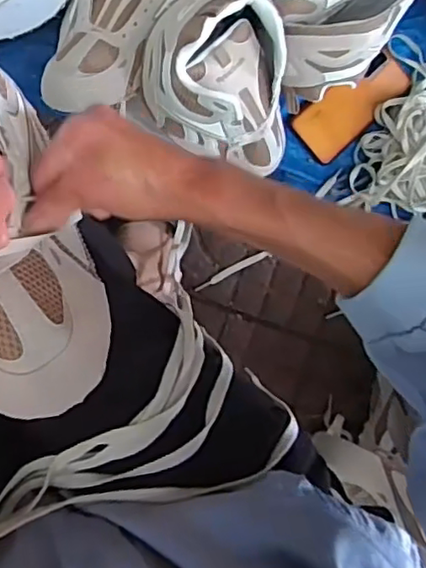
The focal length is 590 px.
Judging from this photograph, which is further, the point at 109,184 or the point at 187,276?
the point at 187,276

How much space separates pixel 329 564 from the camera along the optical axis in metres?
0.36

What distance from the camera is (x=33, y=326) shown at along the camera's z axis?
31.6 centimetres

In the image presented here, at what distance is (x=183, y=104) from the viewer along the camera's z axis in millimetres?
536

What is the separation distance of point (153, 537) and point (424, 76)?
644 millimetres

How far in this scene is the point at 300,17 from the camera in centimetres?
61.0

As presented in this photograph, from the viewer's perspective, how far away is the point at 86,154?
0.993 feet

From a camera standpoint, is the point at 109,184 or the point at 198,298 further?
the point at 198,298

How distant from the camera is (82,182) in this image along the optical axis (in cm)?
30.7

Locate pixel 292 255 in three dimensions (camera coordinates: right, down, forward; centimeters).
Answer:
(4.1, -1.7, 32.6)

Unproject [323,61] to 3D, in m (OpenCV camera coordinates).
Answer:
(0.117, -0.235, 0.607)

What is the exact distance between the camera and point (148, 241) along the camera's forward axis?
651mm

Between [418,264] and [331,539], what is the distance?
0.16m

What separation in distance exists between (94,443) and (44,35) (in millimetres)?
463

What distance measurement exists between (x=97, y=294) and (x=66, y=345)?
0.05 m

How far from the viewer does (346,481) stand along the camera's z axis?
628 millimetres

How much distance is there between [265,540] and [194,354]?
10.6 centimetres

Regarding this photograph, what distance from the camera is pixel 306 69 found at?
2.029 feet

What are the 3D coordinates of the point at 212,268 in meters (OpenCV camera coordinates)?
(-0.003, -0.024, 0.749)

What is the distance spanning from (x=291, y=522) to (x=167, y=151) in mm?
213
